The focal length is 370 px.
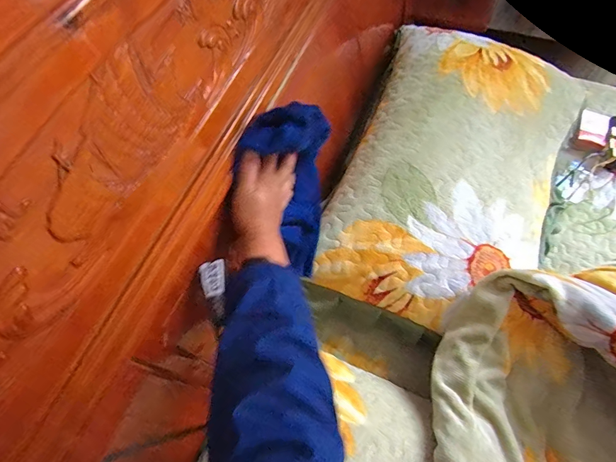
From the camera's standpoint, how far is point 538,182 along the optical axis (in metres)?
0.700

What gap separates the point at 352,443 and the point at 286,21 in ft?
1.756

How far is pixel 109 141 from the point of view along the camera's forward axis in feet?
1.011

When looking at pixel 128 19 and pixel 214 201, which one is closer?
pixel 128 19

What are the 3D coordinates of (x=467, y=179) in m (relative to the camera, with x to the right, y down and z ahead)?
(0.265, -0.086, 0.622)

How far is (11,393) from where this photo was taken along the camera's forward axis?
0.896 feet

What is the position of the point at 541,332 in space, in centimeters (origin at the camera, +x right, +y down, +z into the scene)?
(33.4, 14.4, 53.1)

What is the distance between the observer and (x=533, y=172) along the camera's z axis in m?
0.689

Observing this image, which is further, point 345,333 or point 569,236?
point 569,236

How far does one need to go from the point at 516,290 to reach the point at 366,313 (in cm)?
21.8

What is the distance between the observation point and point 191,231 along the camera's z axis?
0.390 metres

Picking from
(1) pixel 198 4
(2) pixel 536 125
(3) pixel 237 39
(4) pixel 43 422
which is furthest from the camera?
(2) pixel 536 125

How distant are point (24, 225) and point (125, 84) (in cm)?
13.6

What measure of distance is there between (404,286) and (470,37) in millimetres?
553

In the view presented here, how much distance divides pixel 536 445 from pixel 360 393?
26.0 centimetres

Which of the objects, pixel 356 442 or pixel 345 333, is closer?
pixel 356 442

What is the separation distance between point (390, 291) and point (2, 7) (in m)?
0.518

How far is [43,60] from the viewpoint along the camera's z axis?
0.247 meters

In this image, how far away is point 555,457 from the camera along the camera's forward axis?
0.512 m

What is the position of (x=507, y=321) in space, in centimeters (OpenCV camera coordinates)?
(27.8, 12.6, 52.0)

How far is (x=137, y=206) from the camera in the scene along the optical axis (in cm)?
33.9

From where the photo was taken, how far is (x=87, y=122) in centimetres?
28.8

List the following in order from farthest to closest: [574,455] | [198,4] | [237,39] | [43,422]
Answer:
[574,455] > [237,39] > [198,4] > [43,422]
